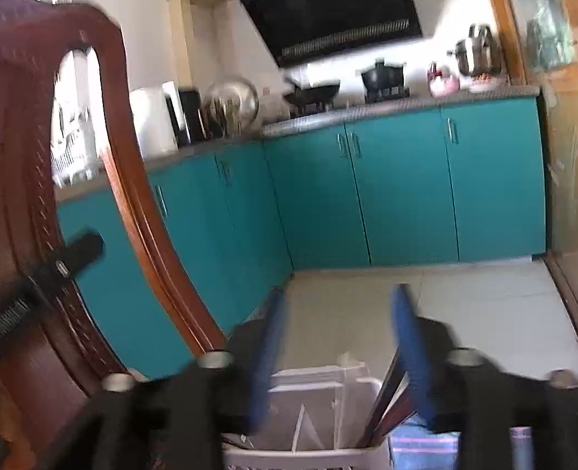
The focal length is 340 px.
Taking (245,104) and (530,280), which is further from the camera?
(245,104)

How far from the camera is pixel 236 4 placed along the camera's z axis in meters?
1.828

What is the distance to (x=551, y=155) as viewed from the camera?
1.010 m

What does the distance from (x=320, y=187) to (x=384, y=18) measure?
0.958 m

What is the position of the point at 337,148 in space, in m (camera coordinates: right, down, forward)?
(0.208, -0.377, 1.441)

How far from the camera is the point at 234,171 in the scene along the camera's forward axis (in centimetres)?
139.2

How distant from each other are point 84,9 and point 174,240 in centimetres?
85.8

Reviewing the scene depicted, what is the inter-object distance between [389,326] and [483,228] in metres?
0.598

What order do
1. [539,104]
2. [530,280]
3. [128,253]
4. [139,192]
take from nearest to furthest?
[139,192] → [128,253] → [539,104] → [530,280]

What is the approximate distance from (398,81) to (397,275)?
93.8cm

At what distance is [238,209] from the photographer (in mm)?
1411

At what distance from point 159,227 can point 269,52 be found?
5.863 feet

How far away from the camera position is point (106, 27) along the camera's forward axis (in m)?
0.305

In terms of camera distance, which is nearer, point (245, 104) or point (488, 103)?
point (488, 103)

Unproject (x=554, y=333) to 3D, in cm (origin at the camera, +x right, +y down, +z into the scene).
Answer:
(85.4, 35.1, 83.3)

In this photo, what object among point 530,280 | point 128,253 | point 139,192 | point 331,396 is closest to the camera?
point 331,396

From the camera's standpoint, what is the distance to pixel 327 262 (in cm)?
169.1

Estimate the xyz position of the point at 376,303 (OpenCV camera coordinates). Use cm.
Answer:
(36.0, 29.1, 136.9)

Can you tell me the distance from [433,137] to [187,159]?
3.148ft

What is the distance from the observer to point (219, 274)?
128.0 cm

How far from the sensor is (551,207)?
1091mm

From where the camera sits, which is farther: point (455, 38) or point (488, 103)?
point (455, 38)

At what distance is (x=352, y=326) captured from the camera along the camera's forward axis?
1.274 m
